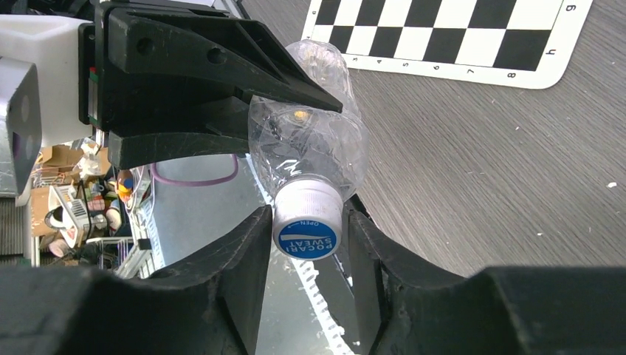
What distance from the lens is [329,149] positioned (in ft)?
0.56

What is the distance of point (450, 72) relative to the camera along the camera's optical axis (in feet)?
1.08

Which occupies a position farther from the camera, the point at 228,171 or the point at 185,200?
the point at 185,200

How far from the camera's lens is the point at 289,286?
44.6 centimetres

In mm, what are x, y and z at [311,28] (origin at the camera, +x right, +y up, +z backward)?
(-4, 219, -466)

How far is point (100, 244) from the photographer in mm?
2682

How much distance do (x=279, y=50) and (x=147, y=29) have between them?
0.08m

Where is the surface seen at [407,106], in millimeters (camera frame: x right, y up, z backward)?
(104, 81, -359)

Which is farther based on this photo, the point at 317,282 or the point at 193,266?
the point at 317,282

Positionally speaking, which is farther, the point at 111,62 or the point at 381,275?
the point at 111,62

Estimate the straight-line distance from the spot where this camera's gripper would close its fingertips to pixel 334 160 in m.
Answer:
0.03

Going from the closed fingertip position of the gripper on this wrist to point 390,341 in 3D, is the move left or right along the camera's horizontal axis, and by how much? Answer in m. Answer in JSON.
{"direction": "right", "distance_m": 0.019}

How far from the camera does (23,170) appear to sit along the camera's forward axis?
122mm

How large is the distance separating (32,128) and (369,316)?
0.15 metres

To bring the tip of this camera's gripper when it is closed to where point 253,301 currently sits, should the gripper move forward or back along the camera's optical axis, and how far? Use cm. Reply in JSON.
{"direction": "back", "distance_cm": 4.1}

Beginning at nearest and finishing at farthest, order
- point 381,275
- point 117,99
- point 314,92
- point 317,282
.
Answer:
point 381,275, point 117,99, point 314,92, point 317,282

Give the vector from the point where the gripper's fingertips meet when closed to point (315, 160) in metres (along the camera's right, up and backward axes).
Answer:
(0.003, 0.026, -0.013)

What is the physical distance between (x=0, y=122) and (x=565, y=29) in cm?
37.4

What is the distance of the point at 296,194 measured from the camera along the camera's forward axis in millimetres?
136

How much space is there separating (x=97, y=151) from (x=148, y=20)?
3.25 metres

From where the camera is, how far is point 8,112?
0.10 meters

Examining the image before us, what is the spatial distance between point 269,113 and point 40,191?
344.1 centimetres

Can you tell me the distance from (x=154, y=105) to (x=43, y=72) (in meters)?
0.05

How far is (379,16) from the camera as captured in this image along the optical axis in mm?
392

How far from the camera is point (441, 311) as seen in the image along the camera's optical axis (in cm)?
4.8

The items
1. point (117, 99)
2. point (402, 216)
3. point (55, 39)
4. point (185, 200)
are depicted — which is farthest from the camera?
point (185, 200)

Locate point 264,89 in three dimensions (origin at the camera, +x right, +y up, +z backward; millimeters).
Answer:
(-27, 48, -172)
